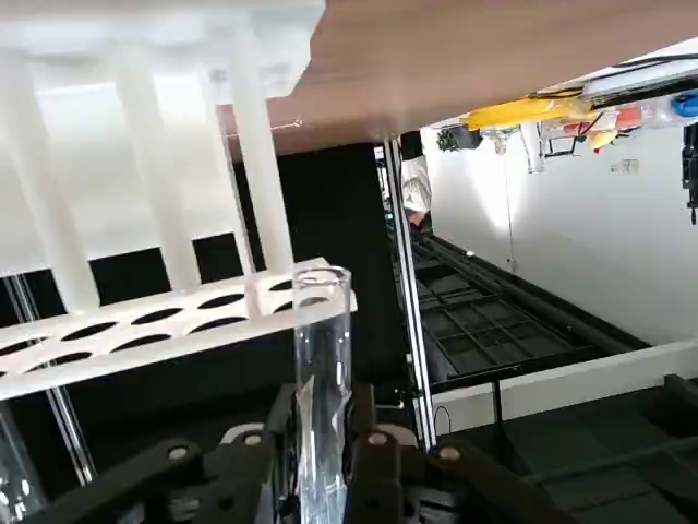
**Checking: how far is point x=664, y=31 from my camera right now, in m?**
That's 0.25 m.

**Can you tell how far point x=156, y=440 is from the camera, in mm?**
Depth: 1399 mm.

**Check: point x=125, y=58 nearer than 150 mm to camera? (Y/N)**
Y

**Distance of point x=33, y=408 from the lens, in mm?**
It's roughly 1283 mm from the lens.

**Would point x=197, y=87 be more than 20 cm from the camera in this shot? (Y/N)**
N

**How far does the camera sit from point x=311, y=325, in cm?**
Somewhere near 13 cm.

